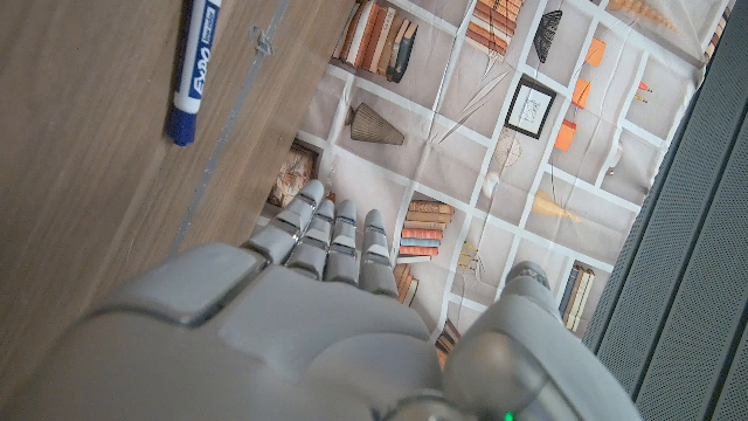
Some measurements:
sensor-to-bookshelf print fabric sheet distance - 25.7 in
